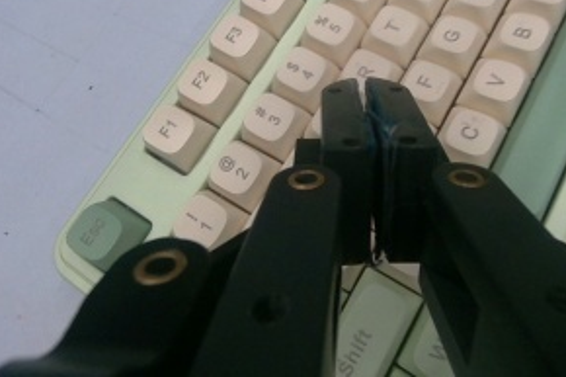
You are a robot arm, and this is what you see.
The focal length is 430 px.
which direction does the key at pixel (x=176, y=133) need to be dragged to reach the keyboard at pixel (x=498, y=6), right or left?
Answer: right
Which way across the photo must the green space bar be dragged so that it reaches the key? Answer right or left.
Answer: left
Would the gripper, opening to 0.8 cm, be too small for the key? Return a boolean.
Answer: true
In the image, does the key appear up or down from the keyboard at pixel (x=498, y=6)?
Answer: down
